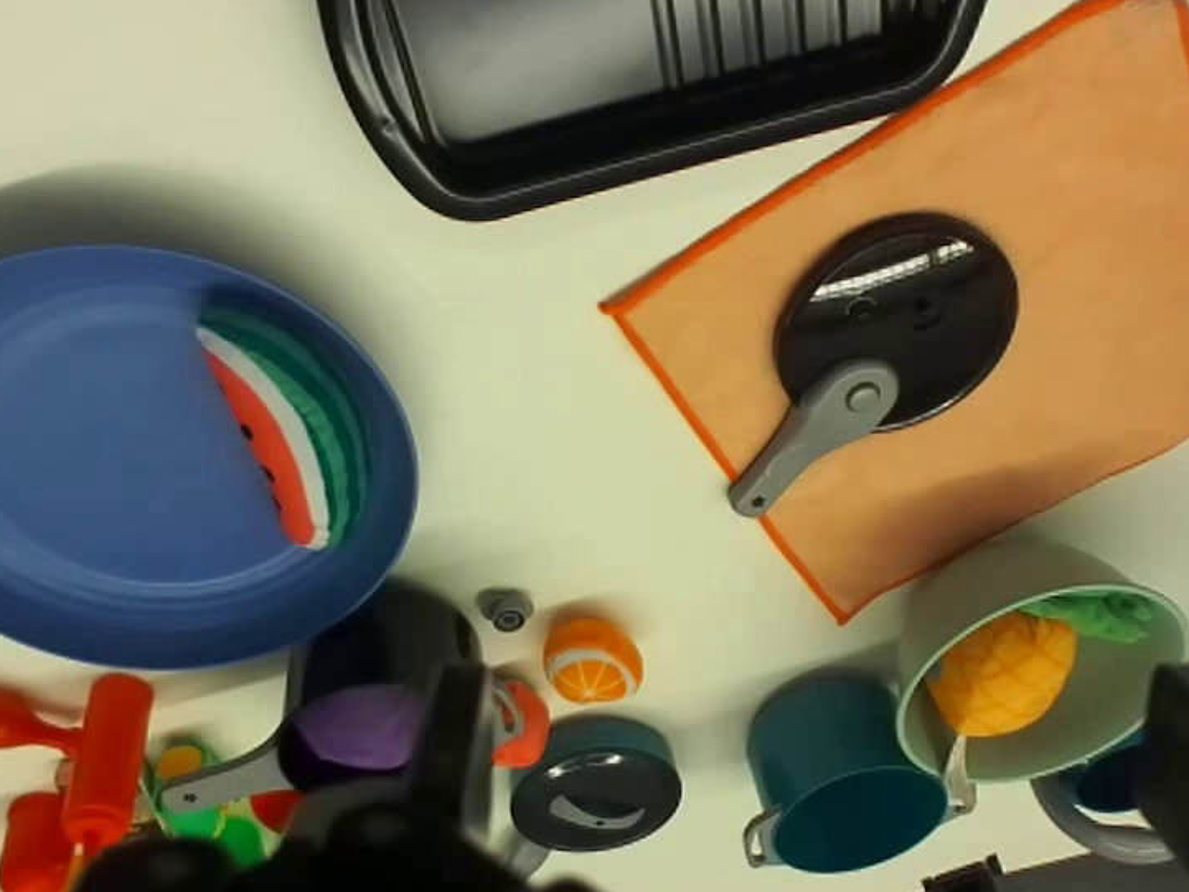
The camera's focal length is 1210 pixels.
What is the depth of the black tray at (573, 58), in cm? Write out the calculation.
True size ≈ 23.6 cm
Edges: (343, 89), (929, 89)
Size in pixels = 929 - 343 = 586 px
Depth = focal length * true size / size in pixels = 1210 * 23.6 / 586 = 48.7 cm
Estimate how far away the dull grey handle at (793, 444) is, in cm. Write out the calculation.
True size ≈ 10.8 cm
Edges: (729, 490), (895, 373)
Size in pixels = sqrt((895 - 729)^2 + (490 - 373)^2) = 203 px
Depth = focal length * true size / size in pixels = 1210 * 10.8 / 203 = 64.4 cm
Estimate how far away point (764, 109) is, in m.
0.502
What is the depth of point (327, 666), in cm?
63.4
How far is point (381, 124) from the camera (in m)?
0.471
